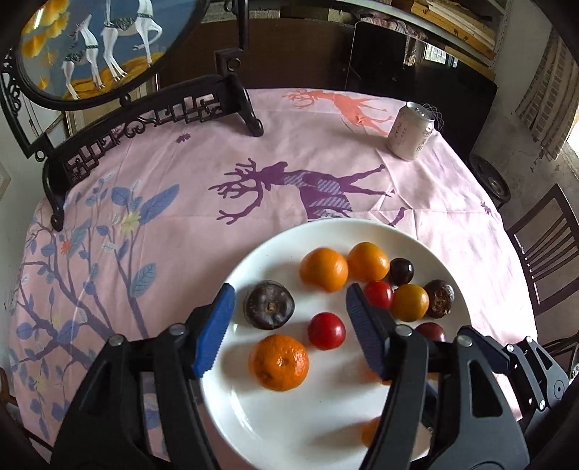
required jaw opening for the dark patterned fruit near 268,306 ... 3.7 cm.
the dark carved stand near 218,87 → the dark patterned fruit near 268,306 length ... 32.8 cm.
the white plate near 276,418 / the drink can near 413,128 distance ... 39.8 cm.
